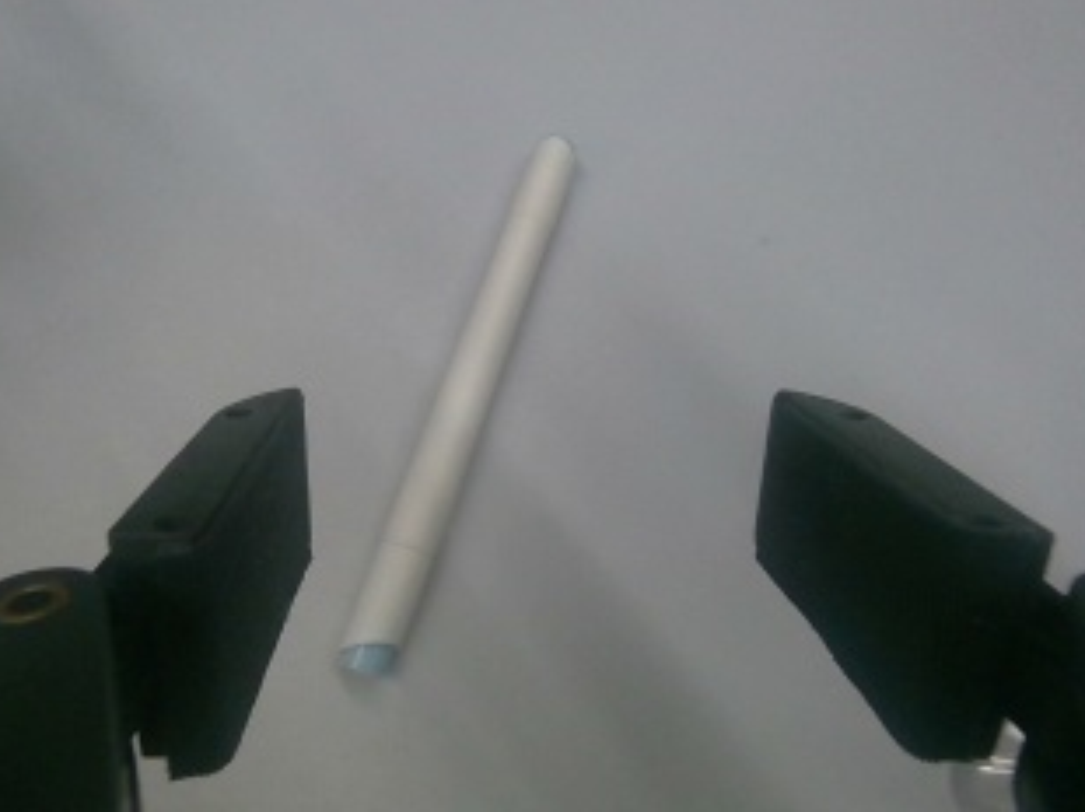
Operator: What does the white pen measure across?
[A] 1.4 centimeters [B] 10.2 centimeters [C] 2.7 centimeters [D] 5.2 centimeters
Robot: [A] 1.4 centimeters
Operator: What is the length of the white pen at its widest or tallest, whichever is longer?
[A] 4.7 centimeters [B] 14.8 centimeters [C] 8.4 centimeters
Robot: [B] 14.8 centimeters
